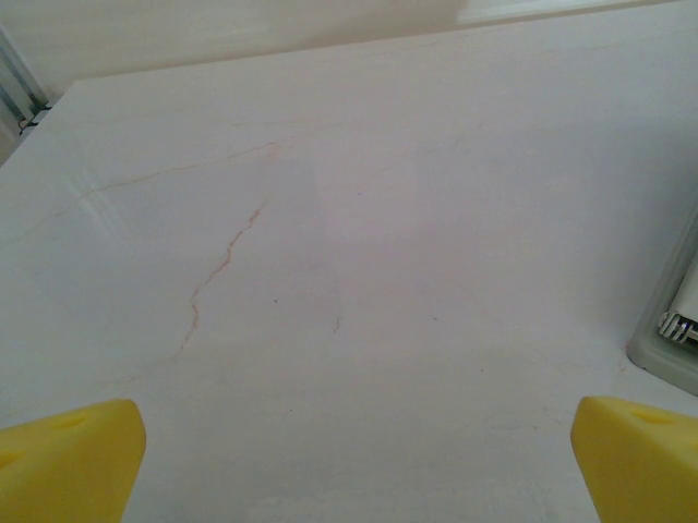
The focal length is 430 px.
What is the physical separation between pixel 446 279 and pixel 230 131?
20.3 centimetres

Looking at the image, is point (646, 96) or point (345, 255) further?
point (646, 96)

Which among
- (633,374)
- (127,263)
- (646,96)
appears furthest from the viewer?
(646,96)

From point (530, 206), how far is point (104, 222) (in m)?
0.247

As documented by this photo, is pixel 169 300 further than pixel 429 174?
No

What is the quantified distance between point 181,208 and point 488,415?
0.204 meters

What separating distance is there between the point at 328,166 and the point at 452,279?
4.54 inches

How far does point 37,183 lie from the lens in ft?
0.973

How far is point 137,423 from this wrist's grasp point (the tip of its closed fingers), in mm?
48

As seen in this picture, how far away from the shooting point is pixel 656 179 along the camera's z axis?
0.228 meters

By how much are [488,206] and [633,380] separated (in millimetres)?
107

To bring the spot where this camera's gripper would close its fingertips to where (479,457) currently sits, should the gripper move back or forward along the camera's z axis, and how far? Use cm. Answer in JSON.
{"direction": "forward", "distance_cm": 5.4}

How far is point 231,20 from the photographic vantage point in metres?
0.389

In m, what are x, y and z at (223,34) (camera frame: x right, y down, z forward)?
(-0.118, -0.211, 0.397)

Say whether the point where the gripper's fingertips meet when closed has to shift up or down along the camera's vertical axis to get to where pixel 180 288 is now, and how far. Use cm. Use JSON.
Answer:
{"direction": "up", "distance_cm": 2.1}

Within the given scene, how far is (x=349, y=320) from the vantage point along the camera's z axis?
191mm

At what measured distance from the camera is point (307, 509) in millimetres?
143

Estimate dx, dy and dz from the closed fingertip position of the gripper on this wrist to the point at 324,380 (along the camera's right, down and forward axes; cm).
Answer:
(-1.2, 1.4, 7.9)

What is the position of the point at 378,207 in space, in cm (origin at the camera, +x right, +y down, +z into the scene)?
(1.6, -3.0, 23.9)

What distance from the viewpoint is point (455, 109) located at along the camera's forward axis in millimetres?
297

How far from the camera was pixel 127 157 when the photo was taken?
0.306m

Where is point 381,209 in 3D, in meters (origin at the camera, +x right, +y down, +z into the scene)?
(0.017, -0.028, 0.237)

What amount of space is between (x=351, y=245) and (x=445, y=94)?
0.161m

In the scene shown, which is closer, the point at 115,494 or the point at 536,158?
the point at 115,494

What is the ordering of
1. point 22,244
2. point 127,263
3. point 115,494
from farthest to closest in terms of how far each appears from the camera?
point 22,244
point 127,263
point 115,494

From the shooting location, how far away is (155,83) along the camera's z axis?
15.18 inches

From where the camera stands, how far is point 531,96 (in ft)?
0.975
